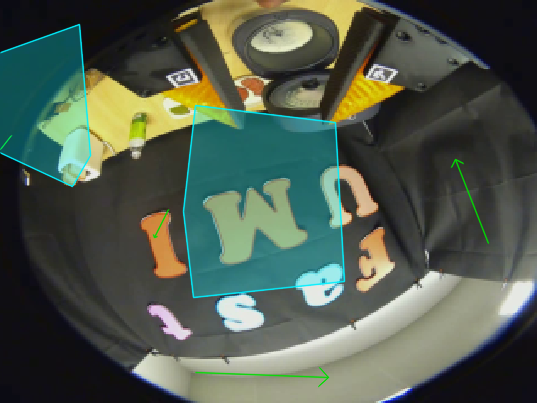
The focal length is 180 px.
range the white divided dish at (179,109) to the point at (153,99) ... 13.4 centimeters
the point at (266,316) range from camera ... 64.4 centimeters
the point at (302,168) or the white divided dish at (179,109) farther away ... The point at (302,168)
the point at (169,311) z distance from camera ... 57.6 centimeters
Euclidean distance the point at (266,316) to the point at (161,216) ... 65.7 centimeters
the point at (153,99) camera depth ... 42.3 centimeters
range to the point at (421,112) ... 49.4 centimeters
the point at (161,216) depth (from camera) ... 64.0 centimeters
